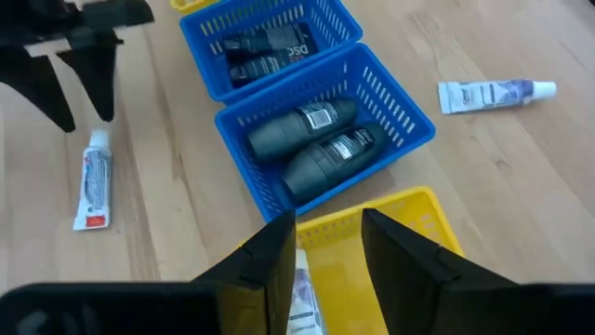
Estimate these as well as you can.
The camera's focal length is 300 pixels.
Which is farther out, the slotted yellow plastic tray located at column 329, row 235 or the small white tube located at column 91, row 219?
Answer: It would be the small white tube.
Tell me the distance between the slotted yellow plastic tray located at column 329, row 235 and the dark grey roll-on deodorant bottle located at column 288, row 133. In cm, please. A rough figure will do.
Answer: Somewhere around 9 centimeters.
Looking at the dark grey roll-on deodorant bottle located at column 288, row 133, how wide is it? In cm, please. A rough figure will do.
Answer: Best guess: 3 centimeters.
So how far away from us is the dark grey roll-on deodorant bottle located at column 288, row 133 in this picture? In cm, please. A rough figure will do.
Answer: Looks like 27 centimeters.
